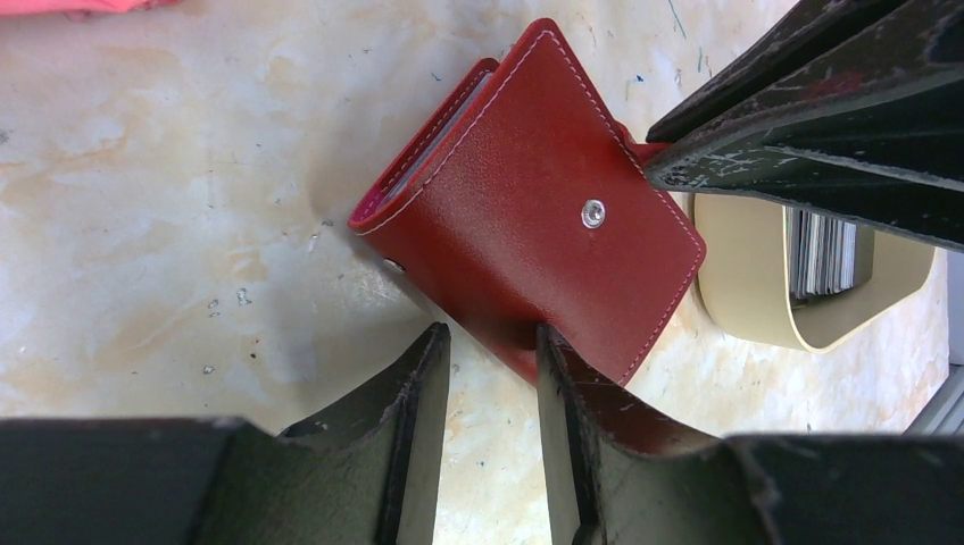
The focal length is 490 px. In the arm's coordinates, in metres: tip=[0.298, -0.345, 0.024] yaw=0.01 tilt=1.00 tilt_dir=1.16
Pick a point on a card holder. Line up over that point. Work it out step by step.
Card holder: at (520, 220)
Spot straight below the gripper: (489, 336)
Gap right in the image ≈ -0.001 m
Gap up in the image ≈ 0.034 m
Image right, in the arm's axes = (cos(yaw), sin(yaw)) = (cos(0.01), sin(0.01)) = (1.000, 0.010)
Image up, in the arm's axes = (-sin(yaw), cos(yaw)) = (-0.010, 1.000)
Move = gap right × image right + gap up × image up = -0.001 × (1.000, 0.010) + 0.034 × (-0.010, 1.000) = (-0.001, 0.034) m
Goal = tip + move = (0.298, -0.345) + (-0.001, 0.034) = (0.297, -0.311) m
Length of the move = √((-0.001)² + 0.034²) = 0.034 m
Lined up to begin with (within 0.02 m)? 0.034 ≥ 0.02, so no
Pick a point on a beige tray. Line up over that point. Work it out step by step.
Beige tray: at (741, 224)
Spot straight below the gripper: (489, 336)
Gap right in the image ≈ 0.111 m
Gap up in the image ≈ 0.040 m
Image right, in the arm's axes = (cos(yaw), sin(yaw)) = (cos(0.01), sin(0.01)) = (1.000, 0.010)
Image up, in the arm's axes = (-sin(yaw), cos(yaw)) = (-0.010, 1.000)
Move = gap right × image right + gap up × image up = 0.111 × (1.000, 0.010) + 0.040 × (-0.010, 1.000) = (0.111, 0.041) m
Goal = tip + move = (0.298, -0.345) + (0.111, 0.041) = (0.409, -0.304) m
Length of the move = √(0.111² + 0.041²) = 0.118 m
Lined up to begin with (within 0.02 m)? 0.118 ≥ 0.02, so no
